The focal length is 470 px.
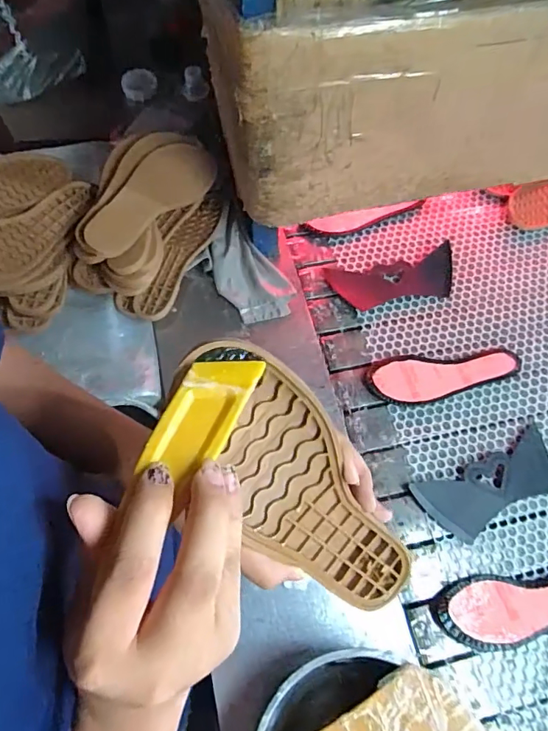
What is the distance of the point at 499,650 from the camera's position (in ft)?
1.852

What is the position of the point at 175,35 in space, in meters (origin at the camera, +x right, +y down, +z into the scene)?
(-0.223, -0.747, 1.061)

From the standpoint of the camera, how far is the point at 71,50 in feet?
3.484

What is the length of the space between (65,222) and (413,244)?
0.556 meters

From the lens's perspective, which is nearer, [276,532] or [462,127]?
[276,532]

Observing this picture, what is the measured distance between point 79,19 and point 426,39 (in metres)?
0.931

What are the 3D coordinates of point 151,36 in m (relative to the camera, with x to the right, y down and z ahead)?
(-0.278, -0.745, 1.060)

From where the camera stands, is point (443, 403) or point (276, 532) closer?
point (276, 532)

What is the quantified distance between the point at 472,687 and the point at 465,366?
0.414m

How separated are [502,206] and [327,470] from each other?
0.759m

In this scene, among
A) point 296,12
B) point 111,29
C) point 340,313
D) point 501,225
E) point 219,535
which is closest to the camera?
point 219,535

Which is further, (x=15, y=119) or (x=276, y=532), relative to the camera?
(x=15, y=119)

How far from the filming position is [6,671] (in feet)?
0.614

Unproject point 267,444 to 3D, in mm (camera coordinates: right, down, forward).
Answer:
(-4, 46, 271)

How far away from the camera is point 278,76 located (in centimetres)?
47.5

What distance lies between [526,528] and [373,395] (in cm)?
26.9

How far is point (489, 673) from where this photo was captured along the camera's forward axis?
22.11 inches

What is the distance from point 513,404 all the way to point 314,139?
0.472 meters

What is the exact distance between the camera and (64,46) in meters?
1.055

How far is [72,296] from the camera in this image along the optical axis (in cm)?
74.5

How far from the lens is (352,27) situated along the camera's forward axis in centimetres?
45.1

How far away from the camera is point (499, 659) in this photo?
566 mm

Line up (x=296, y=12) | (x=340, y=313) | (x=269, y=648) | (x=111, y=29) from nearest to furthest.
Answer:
(x=296, y=12)
(x=269, y=648)
(x=340, y=313)
(x=111, y=29)
